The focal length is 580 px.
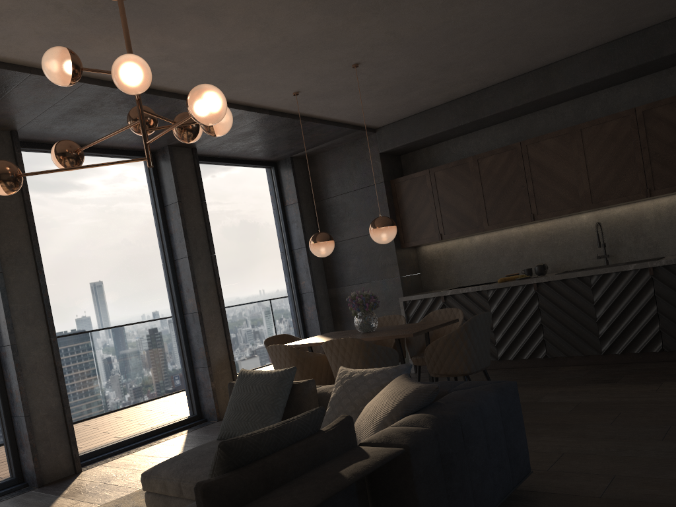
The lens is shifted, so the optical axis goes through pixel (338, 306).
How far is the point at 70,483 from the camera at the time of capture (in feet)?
15.7

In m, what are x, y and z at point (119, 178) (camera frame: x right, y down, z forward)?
(-2.26, -1.33, 6.04)

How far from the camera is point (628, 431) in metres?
3.71

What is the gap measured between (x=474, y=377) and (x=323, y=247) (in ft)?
7.43

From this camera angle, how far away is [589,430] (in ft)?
12.7

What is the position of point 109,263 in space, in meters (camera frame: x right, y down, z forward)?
(-2.30, -0.44, 5.85)

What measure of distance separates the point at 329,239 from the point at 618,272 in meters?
2.81

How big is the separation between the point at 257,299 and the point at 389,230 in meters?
2.89

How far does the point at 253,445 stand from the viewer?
6.63 feet

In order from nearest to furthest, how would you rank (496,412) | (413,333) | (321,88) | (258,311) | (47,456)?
(496,412) < (413,333) < (47,456) < (321,88) < (258,311)

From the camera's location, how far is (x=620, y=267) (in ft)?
18.3

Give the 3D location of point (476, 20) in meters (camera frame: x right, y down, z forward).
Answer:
(1.06, -2.20, 4.49)

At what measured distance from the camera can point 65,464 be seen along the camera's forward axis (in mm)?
5038

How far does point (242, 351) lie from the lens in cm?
707

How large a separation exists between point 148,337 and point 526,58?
467cm

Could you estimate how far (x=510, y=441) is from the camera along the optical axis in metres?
2.92

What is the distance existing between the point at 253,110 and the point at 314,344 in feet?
7.70

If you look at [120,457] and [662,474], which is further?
[120,457]

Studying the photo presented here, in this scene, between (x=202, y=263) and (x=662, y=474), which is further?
(x=202, y=263)

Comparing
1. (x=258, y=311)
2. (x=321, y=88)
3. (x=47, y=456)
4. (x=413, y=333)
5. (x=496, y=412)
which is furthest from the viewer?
(x=258, y=311)

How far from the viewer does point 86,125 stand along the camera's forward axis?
518cm

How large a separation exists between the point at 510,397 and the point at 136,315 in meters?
4.26

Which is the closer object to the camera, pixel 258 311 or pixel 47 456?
pixel 47 456
